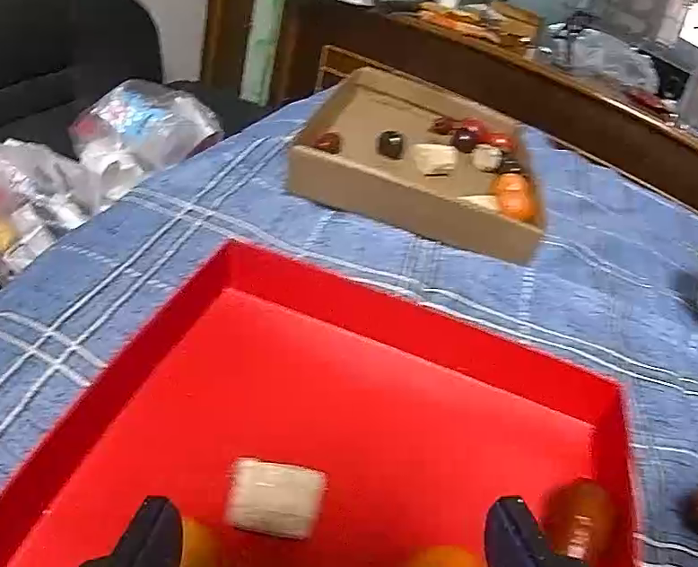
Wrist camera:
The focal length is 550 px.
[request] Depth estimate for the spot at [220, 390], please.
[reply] Roughly 25.2 cm.
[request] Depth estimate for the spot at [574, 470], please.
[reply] Roughly 25.8 cm.
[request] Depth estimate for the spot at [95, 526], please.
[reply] Roughly 18.1 cm.
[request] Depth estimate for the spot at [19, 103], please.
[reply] Roughly 89.8 cm.
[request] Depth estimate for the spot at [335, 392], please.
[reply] Roughly 26.8 cm.
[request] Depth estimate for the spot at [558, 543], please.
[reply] Roughly 20.1 cm.
